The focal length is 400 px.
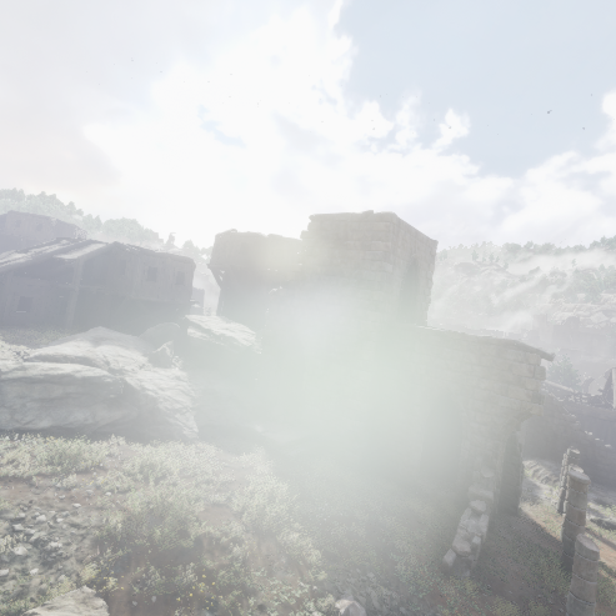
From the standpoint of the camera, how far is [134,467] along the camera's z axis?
11.8m

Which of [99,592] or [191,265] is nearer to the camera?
[99,592]

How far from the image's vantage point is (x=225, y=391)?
18408 millimetres

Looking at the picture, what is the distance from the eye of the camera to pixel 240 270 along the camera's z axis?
34549 mm

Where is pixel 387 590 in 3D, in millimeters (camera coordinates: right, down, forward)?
(1894, 6674, 10047)

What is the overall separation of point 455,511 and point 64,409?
13987 mm

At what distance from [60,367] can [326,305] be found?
10.6 meters

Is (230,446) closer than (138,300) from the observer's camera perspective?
Yes

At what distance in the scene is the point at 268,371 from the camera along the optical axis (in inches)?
775

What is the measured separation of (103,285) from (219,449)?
52.8ft

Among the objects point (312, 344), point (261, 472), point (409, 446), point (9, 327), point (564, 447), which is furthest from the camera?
point (564, 447)

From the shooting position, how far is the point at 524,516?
1811 centimetres

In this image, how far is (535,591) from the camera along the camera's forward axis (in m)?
12.3

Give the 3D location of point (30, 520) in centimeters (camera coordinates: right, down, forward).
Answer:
(-584, 444, 867)

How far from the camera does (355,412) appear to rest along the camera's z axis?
16837 millimetres

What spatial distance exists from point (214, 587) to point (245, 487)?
3.57 meters

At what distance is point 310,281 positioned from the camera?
734 inches

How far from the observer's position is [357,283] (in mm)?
17185

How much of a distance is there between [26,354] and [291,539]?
43.0ft

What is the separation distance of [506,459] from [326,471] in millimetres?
8059

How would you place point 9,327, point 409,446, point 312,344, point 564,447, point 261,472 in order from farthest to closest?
point 564,447
point 9,327
point 312,344
point 409,446
point 261,472

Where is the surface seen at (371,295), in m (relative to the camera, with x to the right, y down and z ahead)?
(2.65, -0.56, 16.70)

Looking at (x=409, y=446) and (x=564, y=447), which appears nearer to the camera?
(x=409, y=446)
